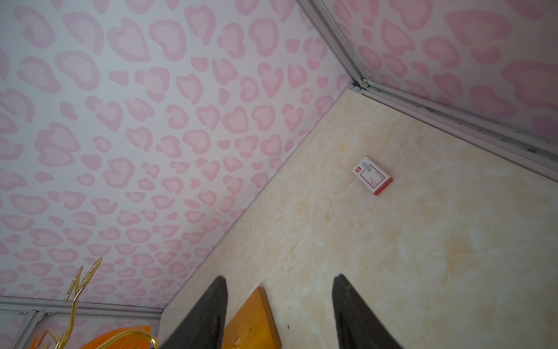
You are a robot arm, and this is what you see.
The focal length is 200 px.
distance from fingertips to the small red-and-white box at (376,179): 32.3 cm
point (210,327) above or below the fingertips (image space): below
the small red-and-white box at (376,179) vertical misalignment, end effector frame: down by 7.9 cm
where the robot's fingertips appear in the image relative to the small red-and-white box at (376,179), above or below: below
